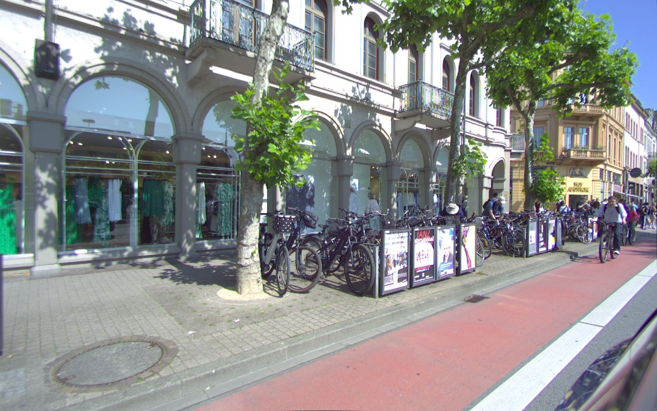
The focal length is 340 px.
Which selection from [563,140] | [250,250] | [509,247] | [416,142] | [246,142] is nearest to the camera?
[246,142]

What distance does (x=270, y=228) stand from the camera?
9.49 metres

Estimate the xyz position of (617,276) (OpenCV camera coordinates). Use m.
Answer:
(6.08, 1.48, 7.03)

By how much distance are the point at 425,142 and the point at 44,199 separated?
12.2m

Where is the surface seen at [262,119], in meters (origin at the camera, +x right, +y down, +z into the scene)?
(-0.90, -1.17, 5.01)

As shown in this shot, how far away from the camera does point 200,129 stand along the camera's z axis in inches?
337

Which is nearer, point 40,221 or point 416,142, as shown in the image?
point 40,221

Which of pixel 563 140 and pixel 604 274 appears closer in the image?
pixel 604 274

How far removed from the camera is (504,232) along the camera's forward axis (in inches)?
361

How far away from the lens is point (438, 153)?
14312mm

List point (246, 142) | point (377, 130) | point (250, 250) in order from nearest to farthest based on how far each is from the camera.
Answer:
point (246, 142), point (250, 250), point (377, 130)

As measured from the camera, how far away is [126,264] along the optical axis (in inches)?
276

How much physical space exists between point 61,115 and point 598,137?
42.4 m

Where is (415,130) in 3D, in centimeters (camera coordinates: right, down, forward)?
(360, -268, 1331)

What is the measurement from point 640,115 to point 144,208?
65099mm

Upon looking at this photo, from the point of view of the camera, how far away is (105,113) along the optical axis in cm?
708

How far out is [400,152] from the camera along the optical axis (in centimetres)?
1361

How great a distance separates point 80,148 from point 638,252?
17993 millimetres

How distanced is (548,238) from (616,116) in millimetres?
38783

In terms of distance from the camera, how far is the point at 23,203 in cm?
665

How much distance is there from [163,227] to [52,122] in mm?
4175

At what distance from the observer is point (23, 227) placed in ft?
21.8

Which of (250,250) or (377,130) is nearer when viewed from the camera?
(250,250)
